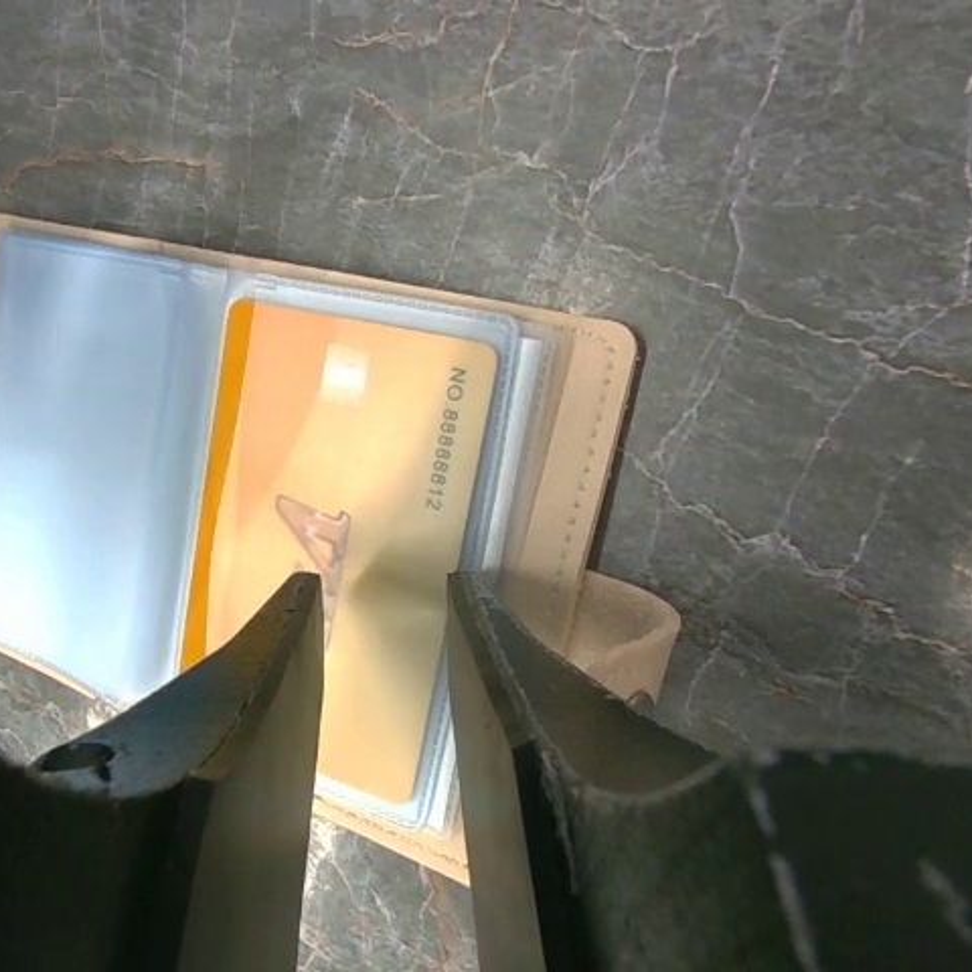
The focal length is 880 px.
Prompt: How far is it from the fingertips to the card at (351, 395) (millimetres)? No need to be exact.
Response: 36 mm.

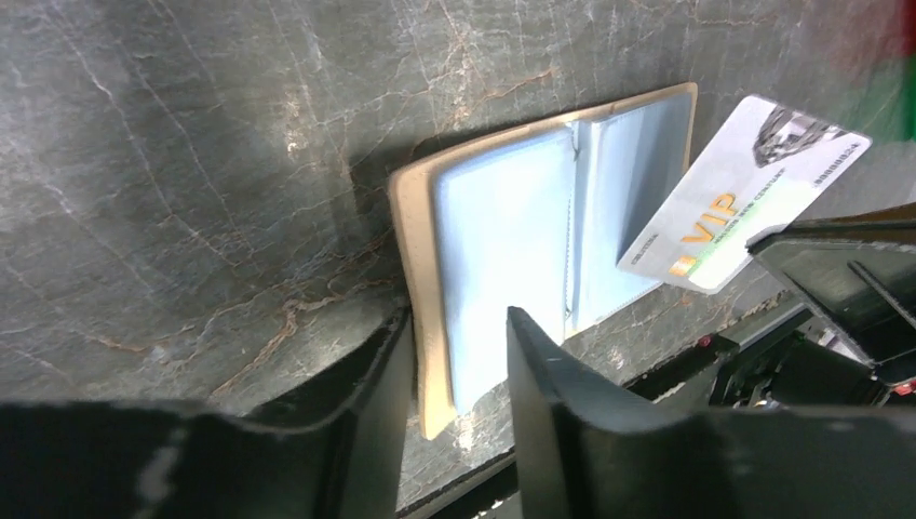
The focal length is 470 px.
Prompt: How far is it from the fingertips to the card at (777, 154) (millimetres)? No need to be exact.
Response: 130 mm.

